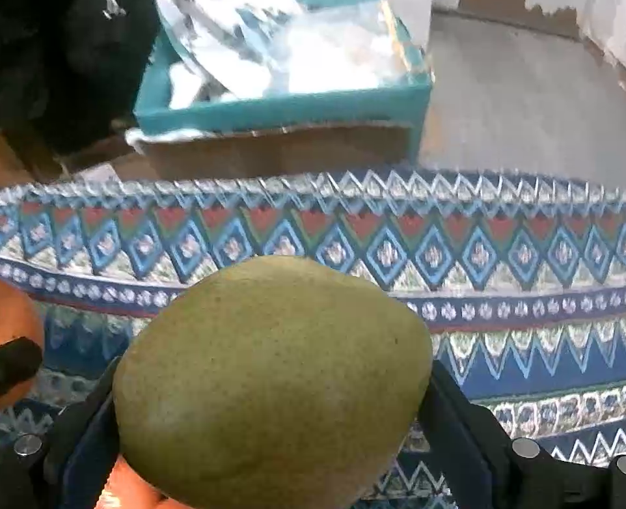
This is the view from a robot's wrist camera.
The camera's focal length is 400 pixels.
Prompt: Depth check: which is nearer the camera, the green mango at <274, 392> or the spot at <361, 18>? Tell me briefly.
Response: Going with the green mango at <274, 392>.

Prompt: How far does the spot at <606, 306> lie from the point of view of this shot? Tell me briefly.
Response: That's 24.6 cm.

Prompt: I'd like the distance from the camera to the spot at <355, 28>. Tell me briefly.
Response: Maybe 41.1 cm.

